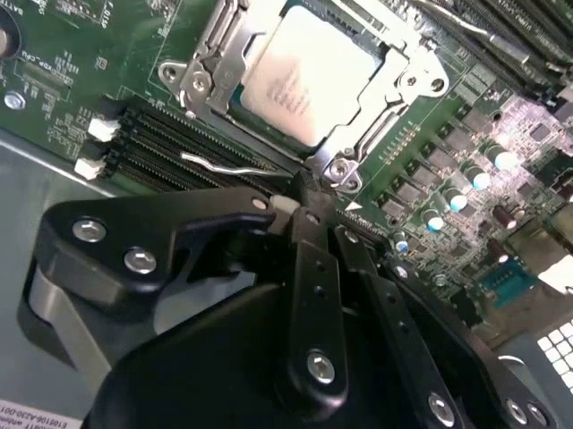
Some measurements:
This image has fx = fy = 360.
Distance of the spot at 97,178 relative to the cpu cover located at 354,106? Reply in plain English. Around 12.3 cm, point to point.
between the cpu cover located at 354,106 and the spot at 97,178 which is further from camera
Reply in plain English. The spot at 97,178, by depth.
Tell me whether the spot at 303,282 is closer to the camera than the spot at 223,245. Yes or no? Yes
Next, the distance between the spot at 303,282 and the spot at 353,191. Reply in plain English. Roughly 9.8 cm in a straight line.
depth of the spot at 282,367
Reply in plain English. 6.2 cm or so.
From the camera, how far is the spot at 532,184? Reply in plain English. The camera is 17.0 cm from the spot at 532,184.
